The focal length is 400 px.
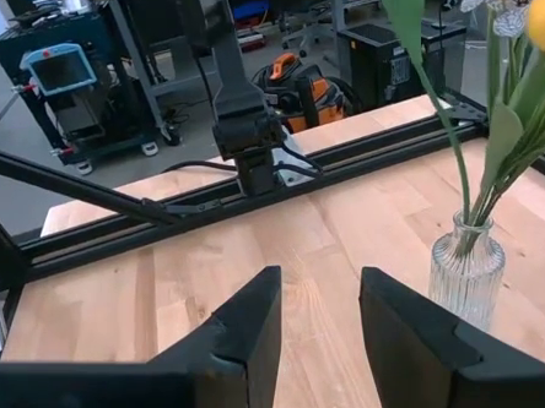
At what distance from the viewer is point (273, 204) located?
1.901ft

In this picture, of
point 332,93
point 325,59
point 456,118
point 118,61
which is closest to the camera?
point 456,118

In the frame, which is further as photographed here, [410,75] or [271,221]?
[410,75]

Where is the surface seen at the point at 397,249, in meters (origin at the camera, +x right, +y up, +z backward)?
(0.149, -0.054, -0.466)

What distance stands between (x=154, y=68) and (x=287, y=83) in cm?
141.7

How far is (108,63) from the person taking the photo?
229.9 cm

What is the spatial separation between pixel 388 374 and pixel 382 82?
2.138 m

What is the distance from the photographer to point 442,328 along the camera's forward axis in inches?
2.67

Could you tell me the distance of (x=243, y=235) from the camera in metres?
0.537

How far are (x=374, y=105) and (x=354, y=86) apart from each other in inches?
9.36

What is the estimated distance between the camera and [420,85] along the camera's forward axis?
206.8 cm

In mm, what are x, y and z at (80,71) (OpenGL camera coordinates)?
(-1049, 725, -2199)

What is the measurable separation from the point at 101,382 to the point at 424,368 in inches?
2.08

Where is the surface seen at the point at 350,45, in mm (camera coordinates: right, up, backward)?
(434, 878, -2190)

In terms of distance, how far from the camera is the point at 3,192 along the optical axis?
95.52 inches

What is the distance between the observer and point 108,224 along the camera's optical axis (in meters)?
0.583

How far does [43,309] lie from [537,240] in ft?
1.962

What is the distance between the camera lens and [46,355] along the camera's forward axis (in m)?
0.445

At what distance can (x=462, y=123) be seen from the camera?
61.9cm

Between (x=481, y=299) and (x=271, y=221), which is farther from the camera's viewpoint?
(x=271, y=221)

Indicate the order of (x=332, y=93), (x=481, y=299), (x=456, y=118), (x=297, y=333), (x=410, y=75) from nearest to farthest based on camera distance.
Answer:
(x=481, y=299) < (x=297, y=333) < (x=456, y=118) < (x=332, y=93) < (x=410, y=75)

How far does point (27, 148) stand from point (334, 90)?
91.78 inches
